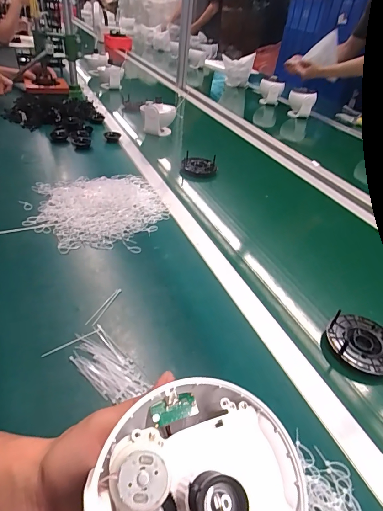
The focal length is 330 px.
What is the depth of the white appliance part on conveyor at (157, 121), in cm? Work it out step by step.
Endpoints: (140, 112), (176, 112)
Actual span ≈ 12.3 cm
Span in the image = 176 - 140 = 36 px
Distance from the camera = focal length * actual span / span in the image = 330 * 12.3 / 36 = 112.8 cm
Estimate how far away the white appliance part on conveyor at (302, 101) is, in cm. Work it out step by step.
Endpoints: (301, 88), (301, 118)
Actual span ≈ 14.1 cm
Span in the image = 118 - 88 = 30 px
Distance from the camera = focal length * actual span / span in the image = 330 * 14.1 / 30 = 155.1 cm
